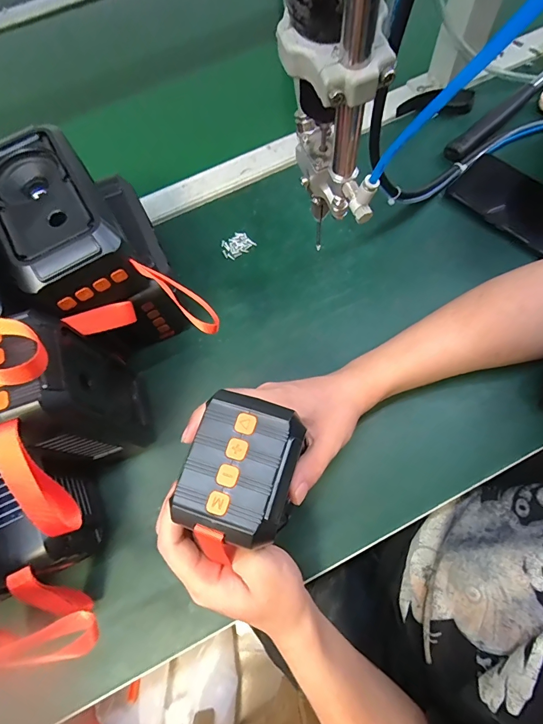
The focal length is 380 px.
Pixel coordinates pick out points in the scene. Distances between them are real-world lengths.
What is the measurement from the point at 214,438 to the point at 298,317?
0.207 m

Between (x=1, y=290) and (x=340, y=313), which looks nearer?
(x=1, y=290)

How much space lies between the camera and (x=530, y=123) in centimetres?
46.0

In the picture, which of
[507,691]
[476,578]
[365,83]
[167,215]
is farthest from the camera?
[167,215]

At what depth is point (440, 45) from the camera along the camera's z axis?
0.426 metres

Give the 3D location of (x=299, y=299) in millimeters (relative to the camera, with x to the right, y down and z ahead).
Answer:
(29, -63, 385)

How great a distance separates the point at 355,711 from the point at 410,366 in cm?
26.9

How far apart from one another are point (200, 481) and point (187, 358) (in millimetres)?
204

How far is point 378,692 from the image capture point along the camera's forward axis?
296 millimetres

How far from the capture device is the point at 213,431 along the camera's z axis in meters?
0.202

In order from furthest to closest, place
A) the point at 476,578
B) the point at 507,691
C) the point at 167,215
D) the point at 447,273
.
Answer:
the point at 167,215, the point at 447,273, the point at 476,578, the point at 507,691

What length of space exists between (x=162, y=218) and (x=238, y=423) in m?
0.320

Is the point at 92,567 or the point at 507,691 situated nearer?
the point at 507,691

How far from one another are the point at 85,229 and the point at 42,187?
80 millimetres

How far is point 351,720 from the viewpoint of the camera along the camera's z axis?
275 millimetres

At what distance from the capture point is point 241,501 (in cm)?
18.8

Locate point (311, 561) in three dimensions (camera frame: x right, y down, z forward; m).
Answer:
(0.034, 0.168, 0.311)

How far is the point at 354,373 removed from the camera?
31.3 centimetres

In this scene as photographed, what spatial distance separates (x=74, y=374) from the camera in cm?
25.6

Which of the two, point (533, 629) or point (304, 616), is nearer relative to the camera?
point (304, 616)

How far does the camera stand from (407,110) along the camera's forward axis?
47.0cm

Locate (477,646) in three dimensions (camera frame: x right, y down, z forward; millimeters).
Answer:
(185, 255, 322)

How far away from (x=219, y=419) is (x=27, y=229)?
0.649 feet
